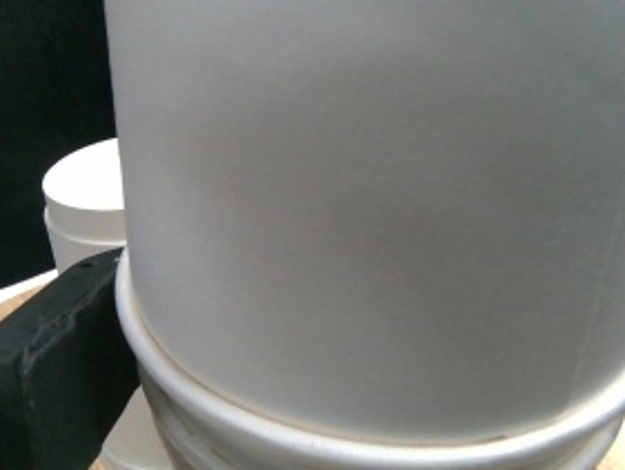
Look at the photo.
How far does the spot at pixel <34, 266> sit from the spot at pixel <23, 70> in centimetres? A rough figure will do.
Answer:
46cm.
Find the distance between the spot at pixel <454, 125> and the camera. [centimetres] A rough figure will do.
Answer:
4cm.
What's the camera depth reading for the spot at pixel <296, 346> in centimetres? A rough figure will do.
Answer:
5cm.
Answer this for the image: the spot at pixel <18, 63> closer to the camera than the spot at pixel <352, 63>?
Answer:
No.
